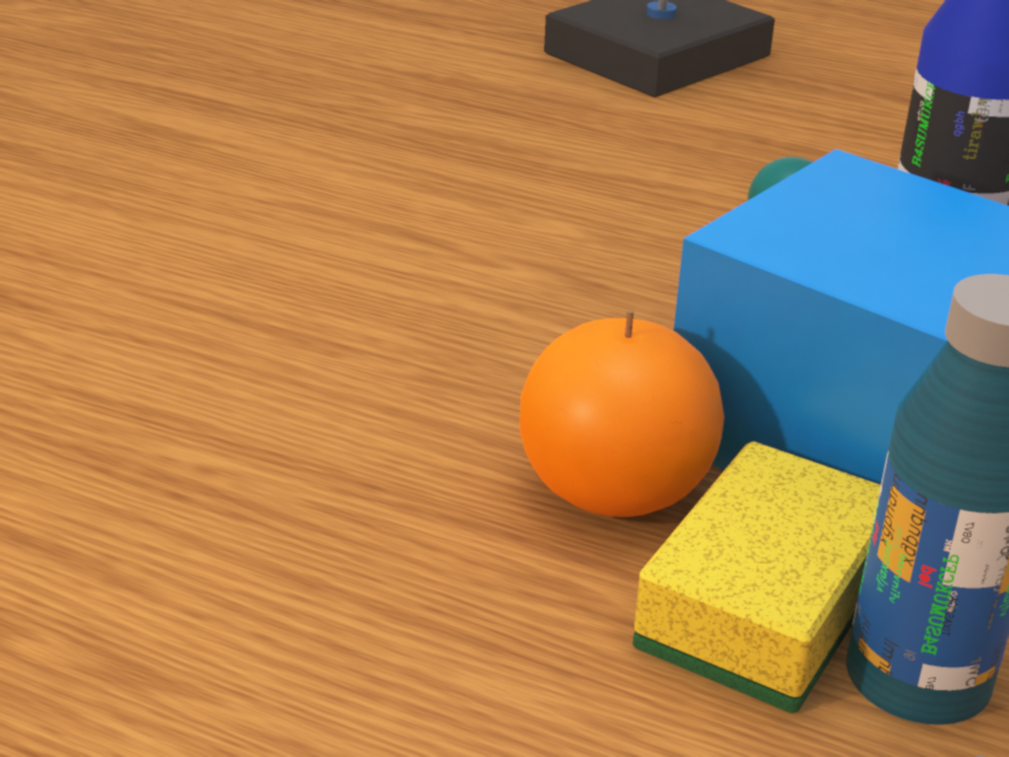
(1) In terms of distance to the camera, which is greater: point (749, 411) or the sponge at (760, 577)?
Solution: Point (749, 411)
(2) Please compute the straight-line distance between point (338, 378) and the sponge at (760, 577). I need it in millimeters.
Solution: 224 mm
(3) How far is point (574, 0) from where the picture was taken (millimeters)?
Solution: 1064 mm
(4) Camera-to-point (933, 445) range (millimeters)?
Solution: 444 mm
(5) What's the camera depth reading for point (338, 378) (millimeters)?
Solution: 650 mm
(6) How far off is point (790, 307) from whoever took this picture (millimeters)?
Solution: 550 mm
